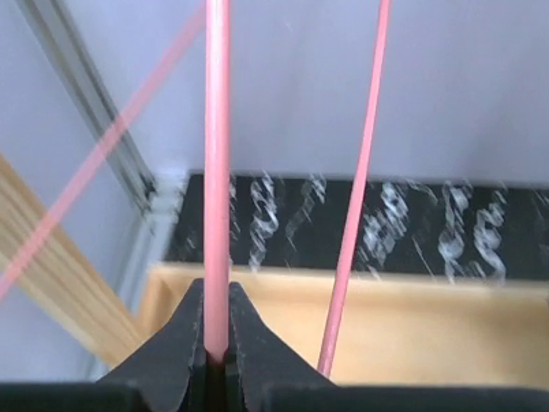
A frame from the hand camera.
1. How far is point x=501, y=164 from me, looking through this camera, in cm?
around 63.4 cm
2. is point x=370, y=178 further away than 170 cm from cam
no
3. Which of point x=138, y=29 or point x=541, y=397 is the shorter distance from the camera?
point x=541, y=397
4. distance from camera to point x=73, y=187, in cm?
around 59.4 cm
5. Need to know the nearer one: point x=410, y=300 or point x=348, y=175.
point x=410, y=300
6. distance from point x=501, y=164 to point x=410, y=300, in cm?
around 20.6 cm
